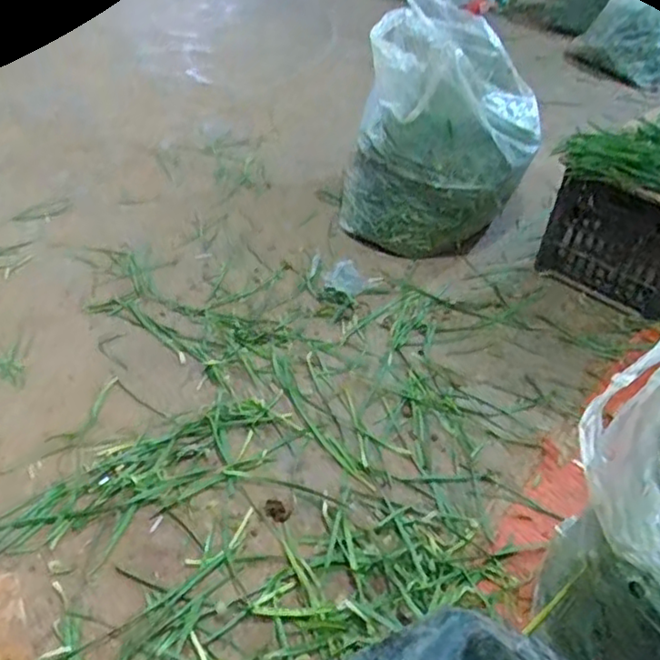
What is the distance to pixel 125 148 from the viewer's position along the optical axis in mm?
1906

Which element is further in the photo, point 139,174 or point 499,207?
point 139,174

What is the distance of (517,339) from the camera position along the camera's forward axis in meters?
1.376

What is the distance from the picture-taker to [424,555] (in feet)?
3.160

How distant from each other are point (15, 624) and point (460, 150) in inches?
48.13

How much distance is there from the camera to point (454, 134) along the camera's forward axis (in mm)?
1392

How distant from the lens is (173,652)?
83.3 centimetres

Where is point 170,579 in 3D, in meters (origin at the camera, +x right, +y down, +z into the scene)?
(-0.221, 0.346, 0.911)

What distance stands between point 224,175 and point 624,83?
155.7 centimetres

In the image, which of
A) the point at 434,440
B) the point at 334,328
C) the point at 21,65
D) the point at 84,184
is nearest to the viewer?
the point at 434,440

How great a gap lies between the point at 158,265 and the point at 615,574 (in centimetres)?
113.5

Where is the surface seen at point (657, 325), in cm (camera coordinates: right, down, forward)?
(73.9, -0.9, 149.1)

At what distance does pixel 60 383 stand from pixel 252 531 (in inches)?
18.10

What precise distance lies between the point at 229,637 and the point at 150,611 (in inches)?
4.48

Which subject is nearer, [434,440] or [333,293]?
[434,440]

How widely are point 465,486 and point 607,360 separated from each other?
1.719ft

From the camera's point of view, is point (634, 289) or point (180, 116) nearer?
point (634, 289)

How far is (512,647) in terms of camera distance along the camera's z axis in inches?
19.02

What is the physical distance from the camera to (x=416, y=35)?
1.625m

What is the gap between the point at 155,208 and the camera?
1.688 meters

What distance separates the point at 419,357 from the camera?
1.304m

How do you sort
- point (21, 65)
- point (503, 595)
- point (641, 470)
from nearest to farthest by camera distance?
1. point (641, 470)
2. point (503, 595)
3. point (21, 65)

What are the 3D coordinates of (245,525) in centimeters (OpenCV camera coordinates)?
(-12.7, 29.4, 99.3)
